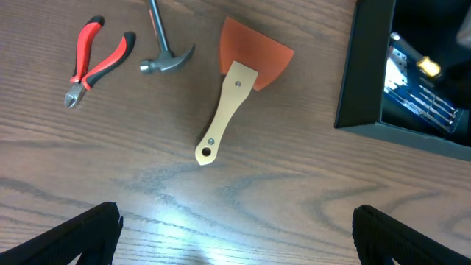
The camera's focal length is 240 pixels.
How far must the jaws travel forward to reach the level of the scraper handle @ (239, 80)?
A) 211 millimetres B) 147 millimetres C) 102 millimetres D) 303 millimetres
A

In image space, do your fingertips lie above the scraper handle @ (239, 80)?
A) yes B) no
B

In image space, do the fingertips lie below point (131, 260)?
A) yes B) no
B

